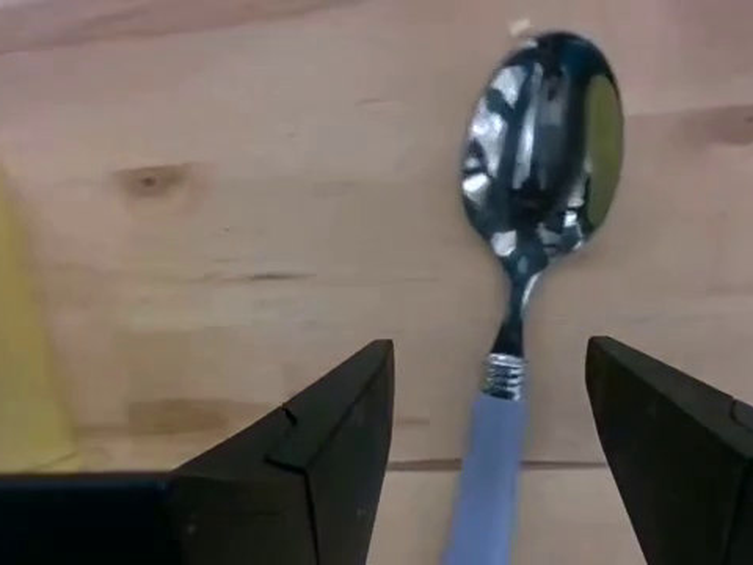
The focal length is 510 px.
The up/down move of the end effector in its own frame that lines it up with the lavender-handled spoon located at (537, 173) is 3.8 cm up.
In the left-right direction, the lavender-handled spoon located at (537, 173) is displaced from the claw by 0.9 cm to the right.
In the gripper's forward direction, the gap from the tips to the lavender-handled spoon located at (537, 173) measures 2.3 cm.
